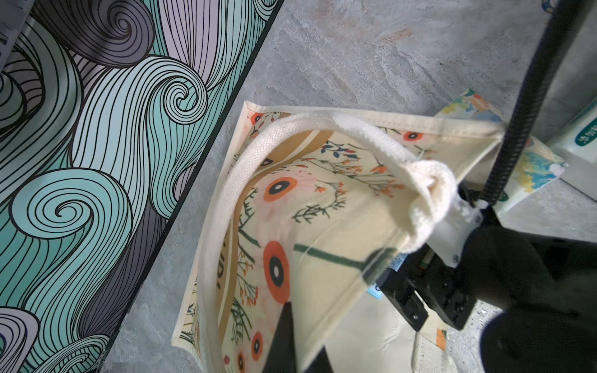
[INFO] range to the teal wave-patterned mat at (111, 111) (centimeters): 37.3
